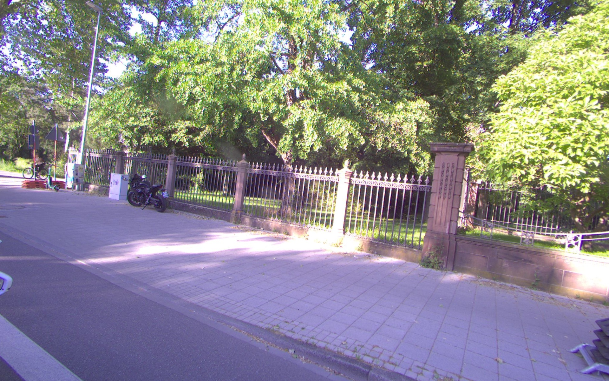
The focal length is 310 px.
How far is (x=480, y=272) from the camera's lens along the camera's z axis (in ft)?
21.9

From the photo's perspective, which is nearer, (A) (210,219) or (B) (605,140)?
(B) (605,140)

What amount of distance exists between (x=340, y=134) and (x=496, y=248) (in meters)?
4.59

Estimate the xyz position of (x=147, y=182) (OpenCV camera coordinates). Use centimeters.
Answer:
(-560, -57, 1108)

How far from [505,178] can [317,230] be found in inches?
184

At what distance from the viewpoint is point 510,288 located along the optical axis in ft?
19.6

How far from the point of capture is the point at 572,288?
589 centimetres

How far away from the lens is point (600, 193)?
24.6 feet

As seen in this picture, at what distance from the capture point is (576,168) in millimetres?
4839

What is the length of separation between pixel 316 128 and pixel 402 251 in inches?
156

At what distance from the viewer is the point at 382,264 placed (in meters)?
6.94

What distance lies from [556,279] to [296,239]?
19.1 feet

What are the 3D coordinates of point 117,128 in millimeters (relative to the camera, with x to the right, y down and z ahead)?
(-9804, -3527, 16261)

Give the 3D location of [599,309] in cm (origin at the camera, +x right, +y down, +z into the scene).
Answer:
(495, 180, 529)

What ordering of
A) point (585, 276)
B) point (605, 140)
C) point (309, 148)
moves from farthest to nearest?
point (309, 148) > point (585, 276) > point (605, 140)

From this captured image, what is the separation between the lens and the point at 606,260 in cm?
564

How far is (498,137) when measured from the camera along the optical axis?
240 inches

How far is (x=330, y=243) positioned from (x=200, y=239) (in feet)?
10.9

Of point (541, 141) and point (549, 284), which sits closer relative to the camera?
point (541, 141)

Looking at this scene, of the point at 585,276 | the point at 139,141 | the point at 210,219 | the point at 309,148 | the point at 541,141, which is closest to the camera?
the point at 541,141

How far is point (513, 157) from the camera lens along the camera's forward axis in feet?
17.4

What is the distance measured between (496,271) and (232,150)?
25303 mm

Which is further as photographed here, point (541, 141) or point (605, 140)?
point (541, 141)
